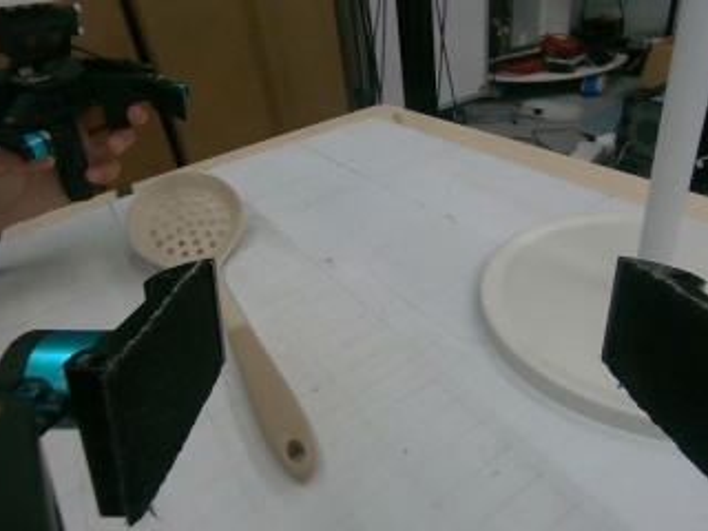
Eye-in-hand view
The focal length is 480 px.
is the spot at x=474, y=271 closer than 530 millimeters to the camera yes
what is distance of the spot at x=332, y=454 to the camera about 248 millimeters
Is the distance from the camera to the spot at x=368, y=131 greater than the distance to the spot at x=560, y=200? yes
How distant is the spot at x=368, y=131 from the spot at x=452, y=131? about 114 millimeters
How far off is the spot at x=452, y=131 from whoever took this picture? about 637 millimeters
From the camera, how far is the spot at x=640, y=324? about 85 millimeters
